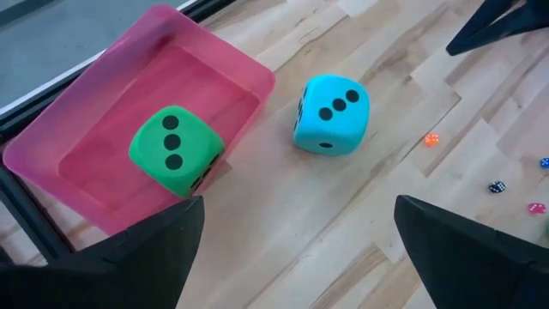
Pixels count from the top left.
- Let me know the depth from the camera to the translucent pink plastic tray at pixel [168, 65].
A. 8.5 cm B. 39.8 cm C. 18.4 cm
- B. 39.8 cm
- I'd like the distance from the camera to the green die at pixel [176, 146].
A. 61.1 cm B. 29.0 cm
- B. 29.0 cm
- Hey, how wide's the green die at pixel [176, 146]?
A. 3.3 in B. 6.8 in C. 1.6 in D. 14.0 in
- A. 3.3 in
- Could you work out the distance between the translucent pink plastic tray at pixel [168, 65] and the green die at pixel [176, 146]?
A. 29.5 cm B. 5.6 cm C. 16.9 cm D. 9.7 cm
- C. 16.9 cm
